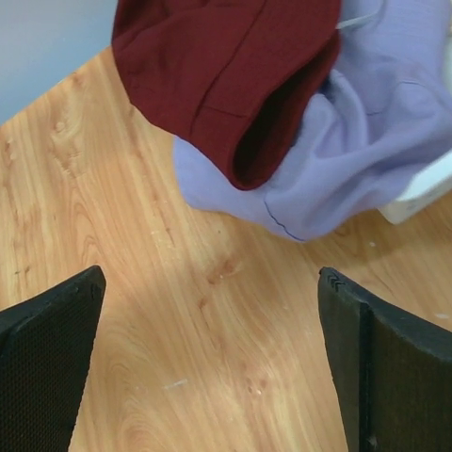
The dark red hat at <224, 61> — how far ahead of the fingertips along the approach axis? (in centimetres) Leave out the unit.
15.9

